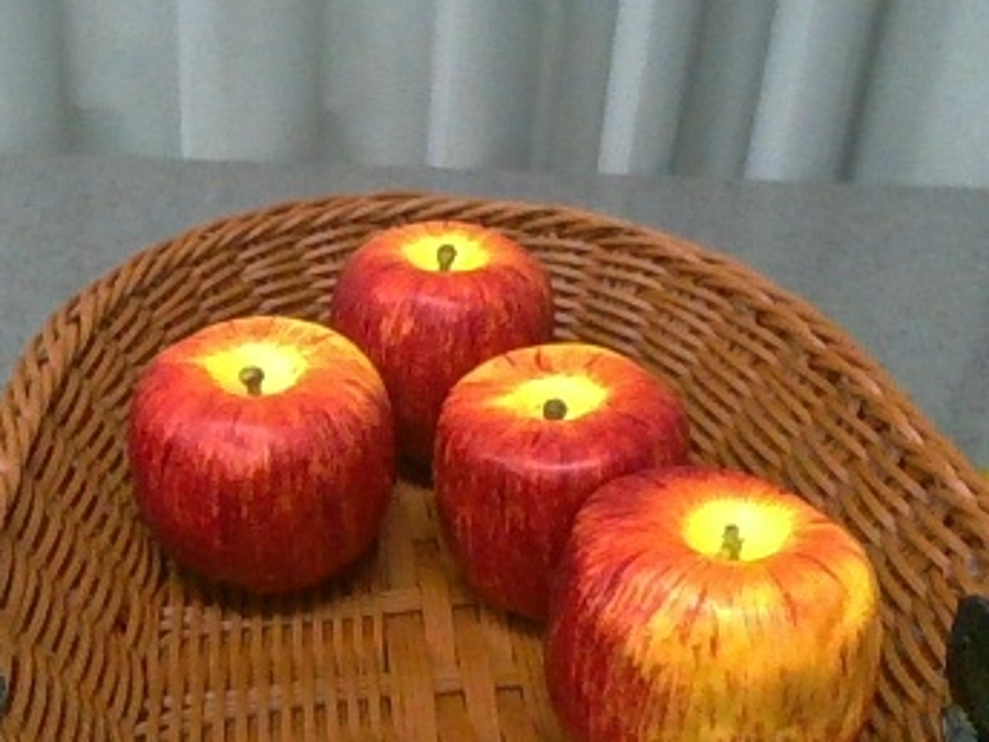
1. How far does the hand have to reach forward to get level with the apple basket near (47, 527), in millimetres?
140
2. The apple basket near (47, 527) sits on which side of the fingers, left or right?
left
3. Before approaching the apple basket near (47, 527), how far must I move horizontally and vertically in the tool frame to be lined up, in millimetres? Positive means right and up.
(-79, -98)
